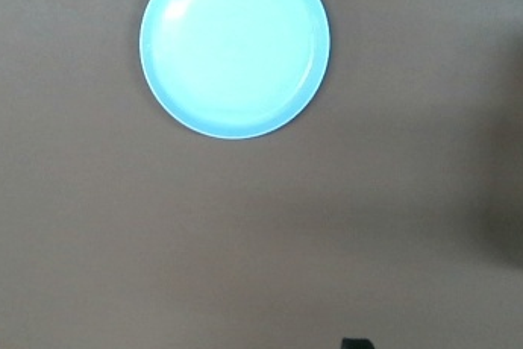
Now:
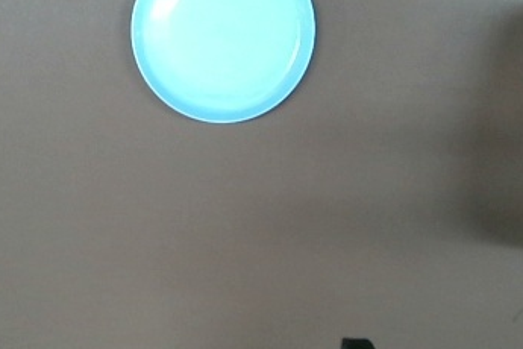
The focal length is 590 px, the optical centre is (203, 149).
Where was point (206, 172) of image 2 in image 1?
[214, 187]
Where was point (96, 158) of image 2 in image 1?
[101, 171]
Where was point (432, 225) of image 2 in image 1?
[445, 246]
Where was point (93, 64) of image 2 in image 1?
[99, 75]
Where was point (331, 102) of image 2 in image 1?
[343, 119]
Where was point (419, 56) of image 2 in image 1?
[435, 74]
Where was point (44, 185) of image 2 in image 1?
[47, 198]
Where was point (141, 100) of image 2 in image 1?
[148, 113]
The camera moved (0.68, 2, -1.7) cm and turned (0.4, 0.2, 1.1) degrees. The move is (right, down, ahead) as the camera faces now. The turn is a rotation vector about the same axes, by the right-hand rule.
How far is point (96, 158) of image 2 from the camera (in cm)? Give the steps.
Same point in image 1: (101, 171)
Lens distortion: small
Without the rotation = (101, 171) rotated by (-0.4, -0.2, -1.1) degrees = (99, 177)
Parallax in y = 177 - 158 = 19 px
Pixels from centre = 177 - 149 = 28 px
Depth = (focal length · move down - pixels from centre · move ahead) / parallax = (590 · 2 - 28 · (-1.7)) / 19 = (1180 - (-47.6)) / 19 = 1227.6 / 19 = 64.6 cm
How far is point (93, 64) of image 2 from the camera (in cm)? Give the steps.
Same point in image 1: (99, 75)
Lens distortion: small
Without the rotation = (99, 75) rotated by (-0.4, -0.2, -1.1) degrees = (96, 81)
Parallax in y = 81 - 64 = 17 px
Pixels from centre = 81 - 149 = -68 px
Depth = (focal length · move down - pixels from centre · move ahead) / parallax = (590 · 2 - (-68) · (-1.7)) / 17 = (1180 - 115.6) / 17 = 1064.4 / 17 = 62.6 cm
